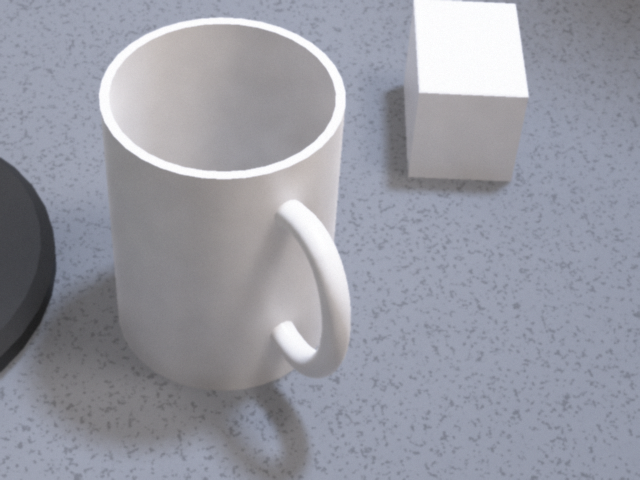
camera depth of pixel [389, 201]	596 mm.
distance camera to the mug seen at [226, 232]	459 mm.
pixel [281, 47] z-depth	498 mm.
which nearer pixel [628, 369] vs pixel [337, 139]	Pixel [337, 139].
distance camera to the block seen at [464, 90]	572 mm.
